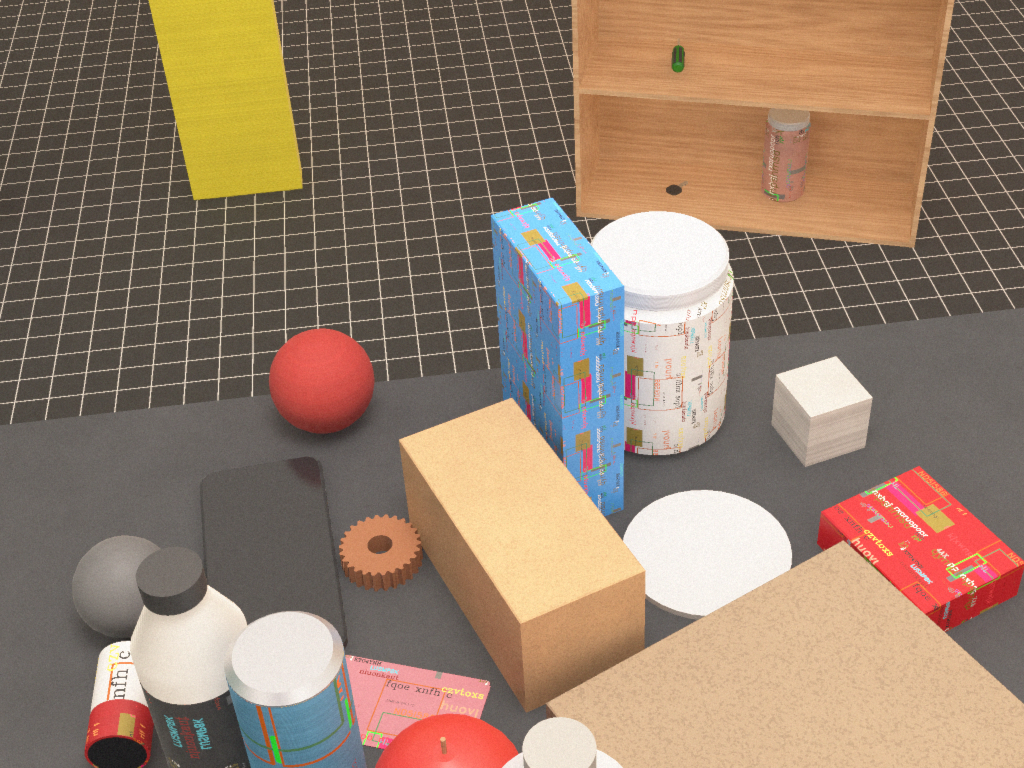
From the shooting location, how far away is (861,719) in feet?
2.42

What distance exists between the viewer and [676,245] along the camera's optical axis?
34.55 inches

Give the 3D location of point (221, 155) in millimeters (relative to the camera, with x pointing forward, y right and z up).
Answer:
(2535, -494, 388)

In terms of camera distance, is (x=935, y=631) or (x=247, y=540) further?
(x=247, y=540)

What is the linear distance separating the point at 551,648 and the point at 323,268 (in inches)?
67.79

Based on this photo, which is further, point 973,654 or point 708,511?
point 708,511

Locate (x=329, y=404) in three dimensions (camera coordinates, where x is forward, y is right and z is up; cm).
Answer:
(92.1, -11.3, -1.3)

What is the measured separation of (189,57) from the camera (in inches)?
94.86

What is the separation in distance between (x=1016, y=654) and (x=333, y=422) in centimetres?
42.2

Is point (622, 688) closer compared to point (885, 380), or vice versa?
point (622, 688)

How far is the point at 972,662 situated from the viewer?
2.494 feet

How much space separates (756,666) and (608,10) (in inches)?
71.95

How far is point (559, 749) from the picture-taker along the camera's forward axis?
1.985 ft

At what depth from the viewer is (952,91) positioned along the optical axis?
2743 mm

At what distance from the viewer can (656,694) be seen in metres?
0.75

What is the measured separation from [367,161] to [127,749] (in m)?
1.99

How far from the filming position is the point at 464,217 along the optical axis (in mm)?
2515
